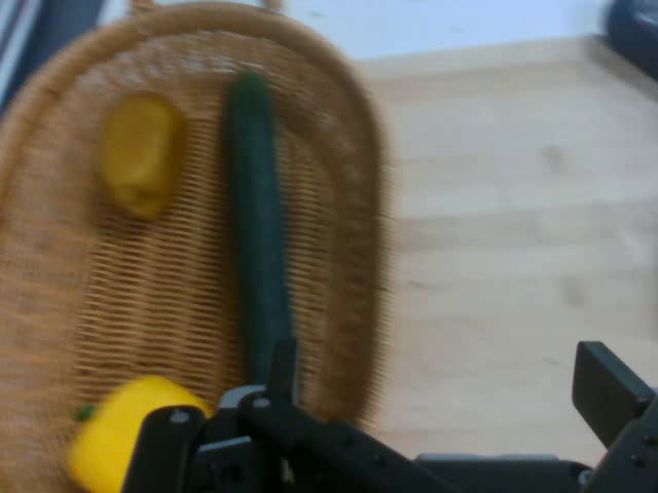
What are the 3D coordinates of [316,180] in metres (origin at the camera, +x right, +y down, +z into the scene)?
(-0.010, -0.048, 0.451)

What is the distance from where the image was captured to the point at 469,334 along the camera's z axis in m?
0.412

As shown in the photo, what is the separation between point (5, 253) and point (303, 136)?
0.716ft

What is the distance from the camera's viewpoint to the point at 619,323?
0.405 m

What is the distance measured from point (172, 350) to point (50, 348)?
82 mm

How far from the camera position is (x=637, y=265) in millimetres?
416

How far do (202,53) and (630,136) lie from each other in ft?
1.030

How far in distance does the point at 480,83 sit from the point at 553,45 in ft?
0.210

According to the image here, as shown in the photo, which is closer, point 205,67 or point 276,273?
point 276,273

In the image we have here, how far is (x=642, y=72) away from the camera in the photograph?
464 millimetres

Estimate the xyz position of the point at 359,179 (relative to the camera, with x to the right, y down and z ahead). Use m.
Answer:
(0.020, -0.045, 0.423)

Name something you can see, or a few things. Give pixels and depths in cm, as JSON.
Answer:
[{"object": "yellow pepper", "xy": [119, 430], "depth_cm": 34.7}, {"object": "long dark green cucumber", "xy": [260, 247], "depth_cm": 40.4}, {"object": "wooden board", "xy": [514, 257], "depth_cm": 42.6}]

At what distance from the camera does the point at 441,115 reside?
468mm

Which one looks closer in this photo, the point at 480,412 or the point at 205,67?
the point at 480,412

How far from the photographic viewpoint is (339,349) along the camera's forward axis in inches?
15.86

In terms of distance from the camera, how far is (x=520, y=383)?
15.70 inches

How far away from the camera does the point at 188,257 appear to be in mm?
442

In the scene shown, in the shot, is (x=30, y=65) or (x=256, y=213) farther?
(x=30, y=65)
